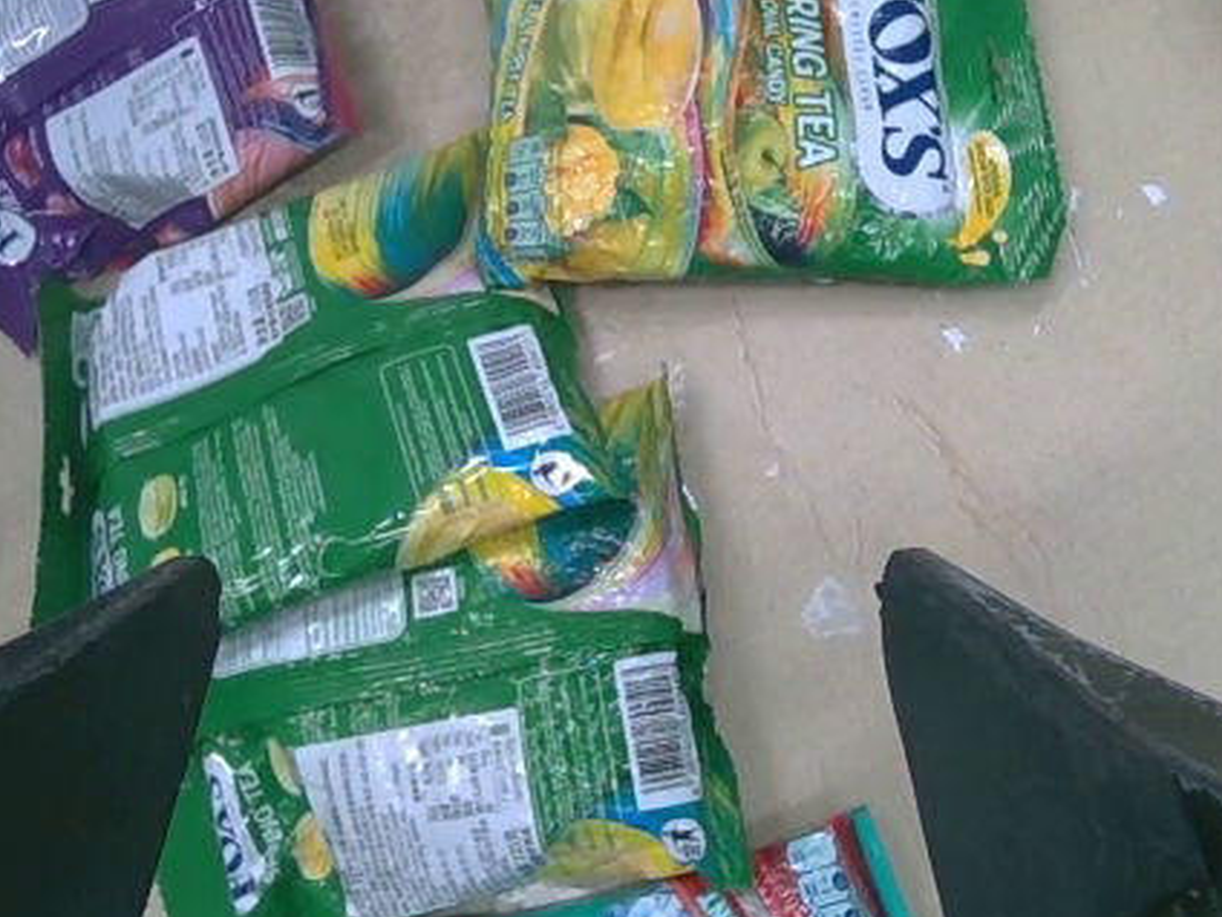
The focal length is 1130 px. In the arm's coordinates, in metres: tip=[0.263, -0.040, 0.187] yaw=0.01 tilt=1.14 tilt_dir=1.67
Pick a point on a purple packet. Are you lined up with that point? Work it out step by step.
Purple packet: pixel (105, 99)
Where the gripper would land, going straight down: (676, 654)
Error right in the image ≈ -0.177 m
Error up in the image ≈ 0.173 m
Image right, in the arm's axes = (cos(yaw), sin(yaw)) = (cos(0.01), sin(0.01)) = (1.000, 0.010)
Image up, in the arm's axes = (-sin(yaw), cos(yaw)) = (-0.010, 1.000)
Move = error right × image right + error up × image up = -0.177 × (1.000, 0.010) + 0.173 × (-0.010, 1.000) = (-0.179, 0.171) m
Goal = tip + move = (0.263, -0.040) + (-0.179, 0.171) = (0.084, 0.131) m
Length of the move = √((-0.179)² + 0.171²) = 0.248 m
Lined up (within 0.02 m)? 0.248 ≥ 0.02, so no
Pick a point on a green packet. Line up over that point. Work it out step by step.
Green packet: pixel (770, 90)
Where the gripper would land, going straight down: (676, 654)
Error right in the image ≈ 0.031 m
Error up in the image ≈ 0.152 m
Image right, in the arm's axes = (cos(yaw), sin(yaw)) = (cos(0.01), sin(0.01)) = (1.000, 0.010)
Image up, in the arm's axes = (-sin(yaw), cos(yaw)) = (-0.010, 1.000)
Move = error right × image right + error up × image up = 0.031 × (1.000, 0.010) + 0.152 × (-0.010, 1.000) = (0.029, 0.152) m
Goal = tip + move = (0.263, -0.040) + (0.029, 0.152) = (0.292, 0.112) m
Length of the move = √(0.029² + 0.152²) = 0.155 m
Lined up already (within 0.02 m)? 0.155 ≥ 0.02, so no
